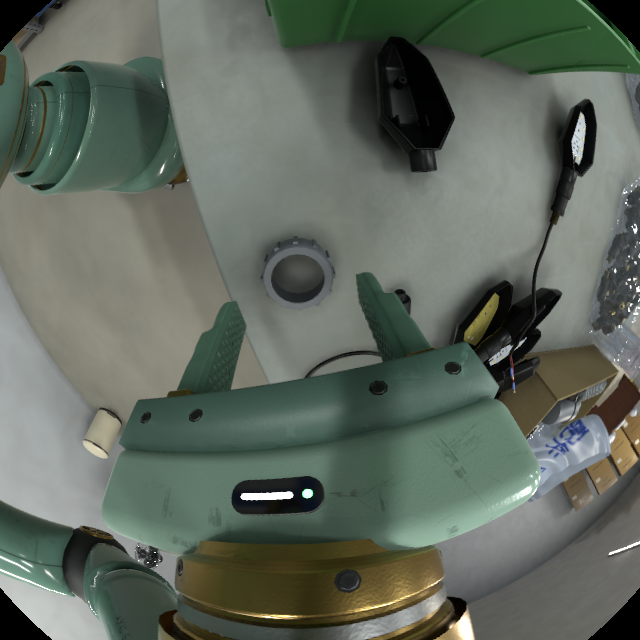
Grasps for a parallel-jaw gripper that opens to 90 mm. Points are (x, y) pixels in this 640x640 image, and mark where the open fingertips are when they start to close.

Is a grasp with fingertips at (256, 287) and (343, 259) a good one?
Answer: Yes

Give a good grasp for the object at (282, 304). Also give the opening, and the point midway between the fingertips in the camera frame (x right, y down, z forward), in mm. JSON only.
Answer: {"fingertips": [[249, 271], [346, 271]], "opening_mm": 74, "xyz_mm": [-17, -37, 186]}

